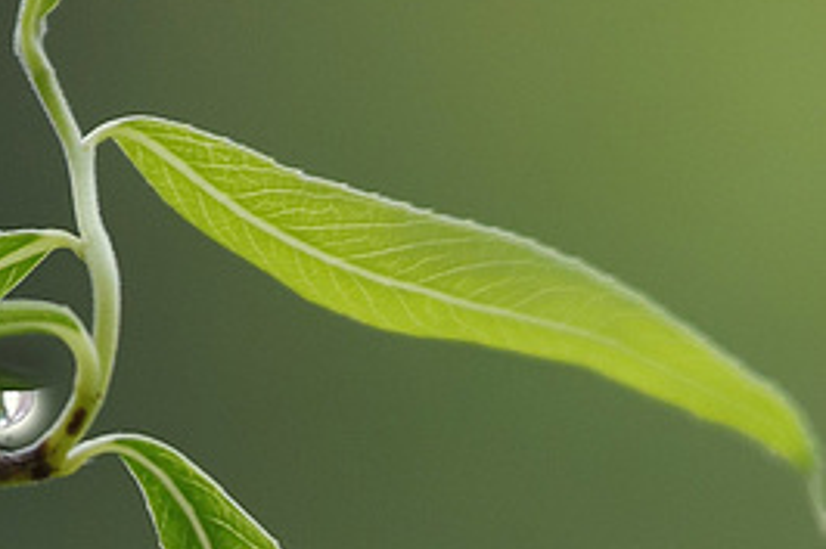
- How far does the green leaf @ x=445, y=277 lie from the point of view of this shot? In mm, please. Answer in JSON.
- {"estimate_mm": 126}
